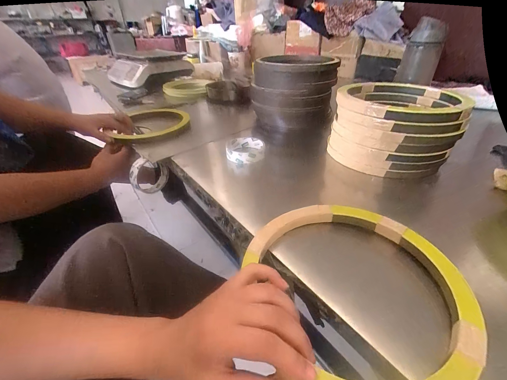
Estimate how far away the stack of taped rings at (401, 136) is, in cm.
49.2
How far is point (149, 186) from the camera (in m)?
0.548
